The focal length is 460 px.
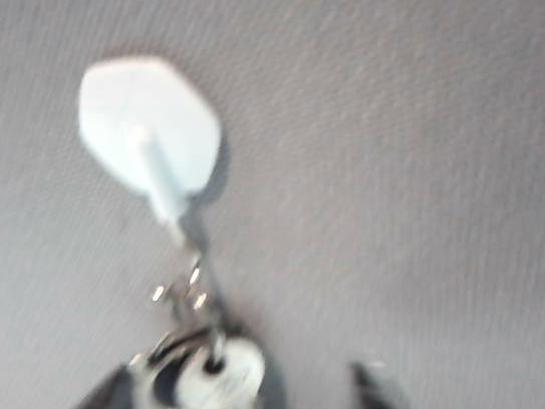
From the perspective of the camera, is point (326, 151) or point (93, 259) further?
point (93, 259)

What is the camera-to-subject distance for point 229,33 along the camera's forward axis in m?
0.08

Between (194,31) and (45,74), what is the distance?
0.121ft

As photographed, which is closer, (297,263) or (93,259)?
(297,263)

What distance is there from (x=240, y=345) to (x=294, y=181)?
58mm

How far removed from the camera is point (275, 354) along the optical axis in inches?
5.21

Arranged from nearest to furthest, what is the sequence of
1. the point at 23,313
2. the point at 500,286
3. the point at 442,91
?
the point at 442,91 < the point at 500,286 < the point at 23,313

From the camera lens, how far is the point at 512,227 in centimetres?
8.6

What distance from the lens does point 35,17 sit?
8.9 cm

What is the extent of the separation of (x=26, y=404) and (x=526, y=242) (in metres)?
0.21

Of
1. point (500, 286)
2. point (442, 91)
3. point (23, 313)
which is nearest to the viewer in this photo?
point (442, 91)

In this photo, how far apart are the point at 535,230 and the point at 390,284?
0.106ft

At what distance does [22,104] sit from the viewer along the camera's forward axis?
0.10m

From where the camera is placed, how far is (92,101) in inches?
3.69

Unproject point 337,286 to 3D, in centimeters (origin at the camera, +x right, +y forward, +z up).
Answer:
(1.6, 10.9, -2.0)

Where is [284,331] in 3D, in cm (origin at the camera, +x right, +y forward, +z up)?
(0.3, 12.5, -3.4)

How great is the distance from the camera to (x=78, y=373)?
174 millimetres

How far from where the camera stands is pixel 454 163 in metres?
0.08

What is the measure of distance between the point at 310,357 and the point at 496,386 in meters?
0.05

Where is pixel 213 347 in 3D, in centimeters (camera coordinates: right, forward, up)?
(-1.6, 12.4, -3.8)

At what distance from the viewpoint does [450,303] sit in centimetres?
10.2

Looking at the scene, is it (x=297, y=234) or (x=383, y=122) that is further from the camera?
(x=297, y=234)

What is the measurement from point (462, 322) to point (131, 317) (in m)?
0.09
